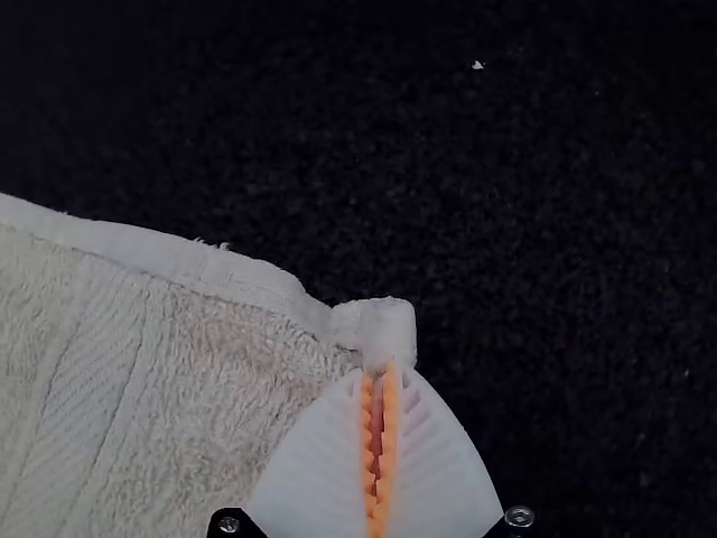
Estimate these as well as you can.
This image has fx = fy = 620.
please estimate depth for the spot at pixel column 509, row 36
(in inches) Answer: Around 5.6 in
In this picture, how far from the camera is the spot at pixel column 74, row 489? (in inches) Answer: Around 4.7 in
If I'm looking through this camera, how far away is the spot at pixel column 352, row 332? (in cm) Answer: Around 12.2 cm
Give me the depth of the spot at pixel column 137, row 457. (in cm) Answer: Around 11.9 cm
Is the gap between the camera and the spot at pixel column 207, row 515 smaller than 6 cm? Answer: No
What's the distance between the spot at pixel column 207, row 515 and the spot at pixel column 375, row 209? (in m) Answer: Around 0.074 m
